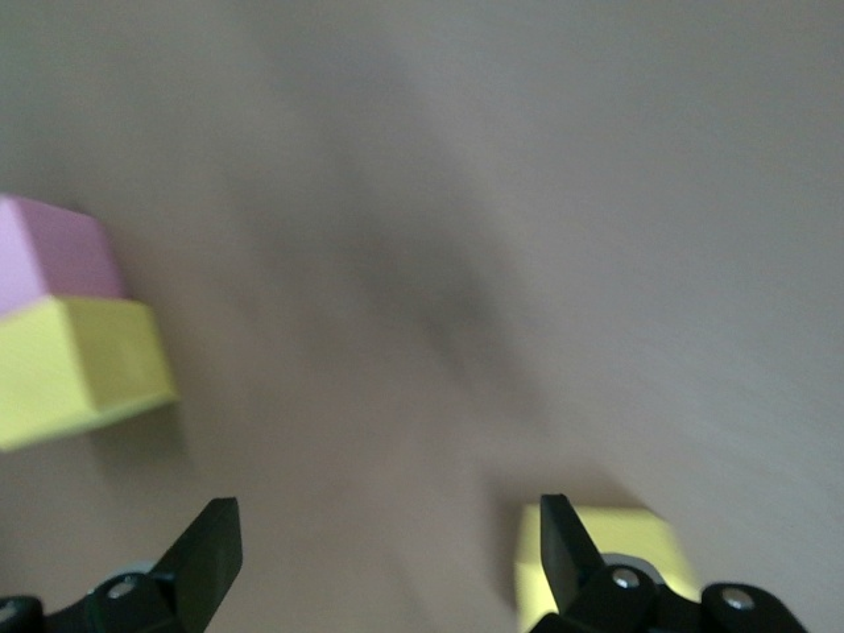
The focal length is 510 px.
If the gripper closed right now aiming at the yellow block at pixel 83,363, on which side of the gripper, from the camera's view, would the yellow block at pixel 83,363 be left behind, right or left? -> left
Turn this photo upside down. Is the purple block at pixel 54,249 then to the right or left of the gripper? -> right
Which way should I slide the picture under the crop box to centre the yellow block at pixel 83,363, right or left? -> right
